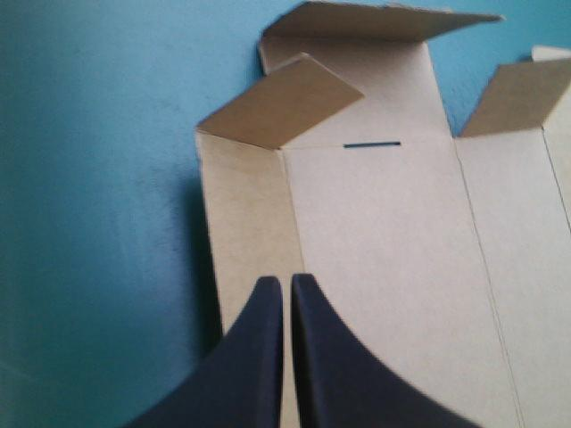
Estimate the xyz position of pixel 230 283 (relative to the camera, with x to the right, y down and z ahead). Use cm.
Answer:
(-3.3, 5.9, 28.1)

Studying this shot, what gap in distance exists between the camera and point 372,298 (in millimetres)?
371

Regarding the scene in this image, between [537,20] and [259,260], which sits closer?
[259,260]

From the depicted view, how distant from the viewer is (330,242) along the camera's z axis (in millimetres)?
372

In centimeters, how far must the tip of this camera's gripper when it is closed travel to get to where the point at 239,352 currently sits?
4.1

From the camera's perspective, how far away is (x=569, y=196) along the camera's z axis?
47.4 cm

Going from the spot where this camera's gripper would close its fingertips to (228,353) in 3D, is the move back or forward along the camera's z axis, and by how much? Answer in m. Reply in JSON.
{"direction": "back", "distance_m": 0.041}

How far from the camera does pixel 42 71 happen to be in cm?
33.4

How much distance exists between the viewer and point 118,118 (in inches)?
13.52

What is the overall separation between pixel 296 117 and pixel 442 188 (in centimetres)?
18.1

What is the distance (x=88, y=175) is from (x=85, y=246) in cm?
5.3

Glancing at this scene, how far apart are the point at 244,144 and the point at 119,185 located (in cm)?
9.7

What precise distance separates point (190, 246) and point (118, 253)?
0.051 m

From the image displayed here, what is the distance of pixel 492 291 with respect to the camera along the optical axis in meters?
0.412

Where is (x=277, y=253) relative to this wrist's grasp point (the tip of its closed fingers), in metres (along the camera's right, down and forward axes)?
(-0.005, 0.016, 0.217)

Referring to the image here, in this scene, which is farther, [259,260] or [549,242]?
[549,242]

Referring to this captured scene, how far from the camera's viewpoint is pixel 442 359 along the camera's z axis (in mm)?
377

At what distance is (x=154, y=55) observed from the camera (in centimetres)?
36.7

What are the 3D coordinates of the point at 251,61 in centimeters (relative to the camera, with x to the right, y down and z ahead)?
(-2.7, -11.7, 39.5)

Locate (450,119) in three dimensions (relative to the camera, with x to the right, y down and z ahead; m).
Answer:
(0.171, -0.075, 0.452)

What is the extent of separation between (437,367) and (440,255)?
0.096 meters

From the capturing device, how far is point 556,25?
1.791 ft

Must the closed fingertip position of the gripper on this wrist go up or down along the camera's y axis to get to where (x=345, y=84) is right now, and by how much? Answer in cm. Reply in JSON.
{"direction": "up", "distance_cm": 10.5}

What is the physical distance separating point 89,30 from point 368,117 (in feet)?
0.823

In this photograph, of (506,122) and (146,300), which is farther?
(506,122)
